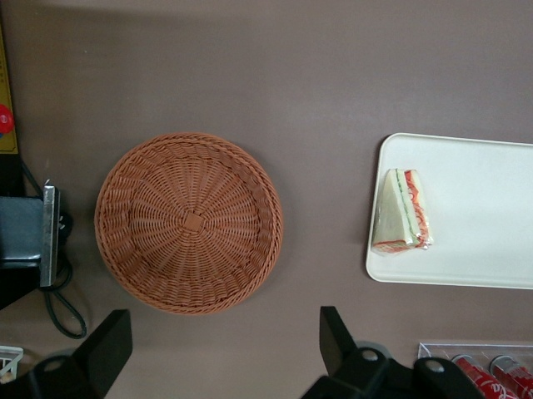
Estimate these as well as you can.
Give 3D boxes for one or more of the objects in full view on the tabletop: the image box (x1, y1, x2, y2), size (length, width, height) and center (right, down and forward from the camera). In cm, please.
1. round wicker basket: [95, 133, 283, 314]; [28.3, 28.2, 5.9]; [-11.9, 4.0, 53.3] cm

